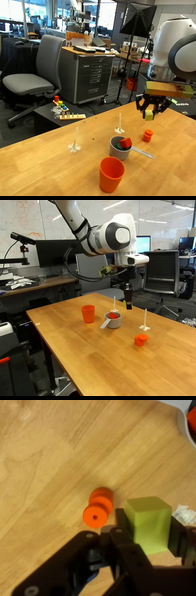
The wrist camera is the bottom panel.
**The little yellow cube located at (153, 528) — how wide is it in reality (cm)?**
2.8 centimeters

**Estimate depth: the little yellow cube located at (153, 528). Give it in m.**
0.142 meters

